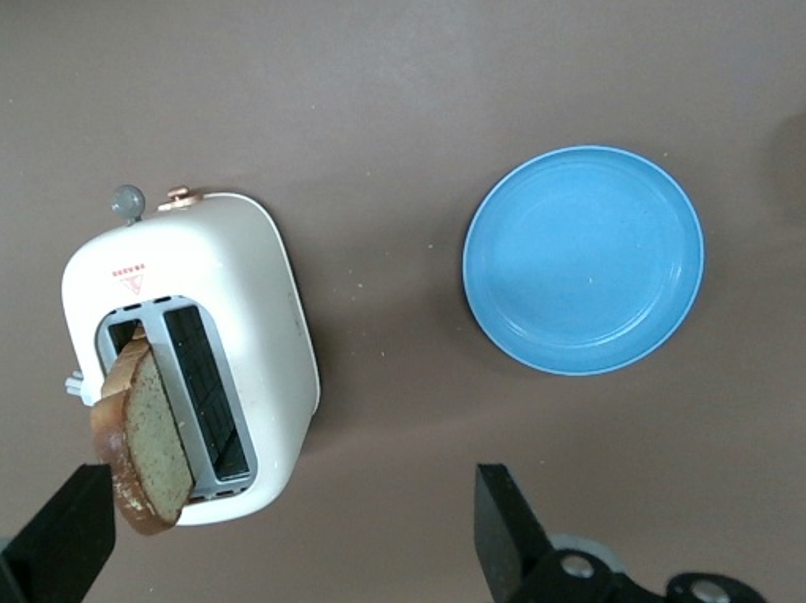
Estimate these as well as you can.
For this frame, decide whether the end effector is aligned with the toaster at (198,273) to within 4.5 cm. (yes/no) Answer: No.
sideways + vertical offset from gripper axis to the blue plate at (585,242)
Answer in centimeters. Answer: Shift 22.7 cm right and 3.3 cm up.
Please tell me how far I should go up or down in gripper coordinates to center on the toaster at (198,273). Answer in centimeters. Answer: You'd move 2.2 cm up.
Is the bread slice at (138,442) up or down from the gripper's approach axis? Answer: It's down.
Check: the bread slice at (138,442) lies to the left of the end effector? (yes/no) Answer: Yes.
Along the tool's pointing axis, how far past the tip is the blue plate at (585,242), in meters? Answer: 0.371 m ahead.
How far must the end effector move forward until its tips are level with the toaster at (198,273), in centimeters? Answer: Estimated 24.4 cm.
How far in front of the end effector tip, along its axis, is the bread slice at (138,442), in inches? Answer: It's 7.8 in.
